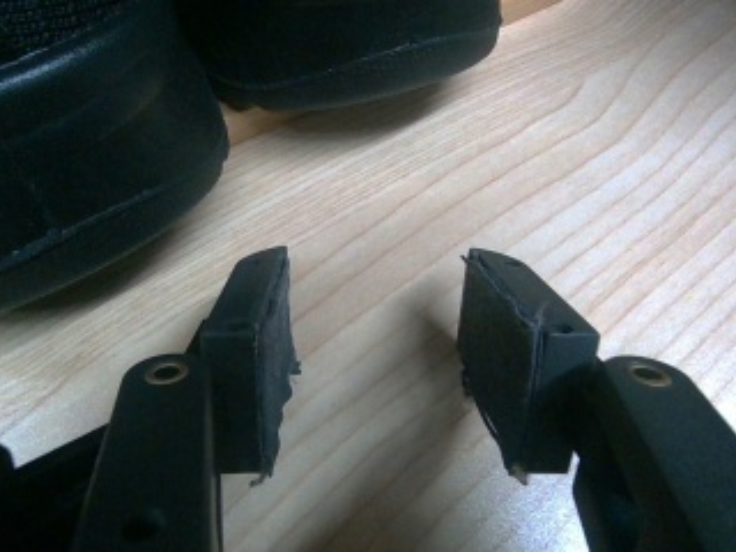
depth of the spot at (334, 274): 5 in
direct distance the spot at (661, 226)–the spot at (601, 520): 4 in
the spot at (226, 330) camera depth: 3 in
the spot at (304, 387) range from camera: 4 in
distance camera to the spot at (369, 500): 4 in
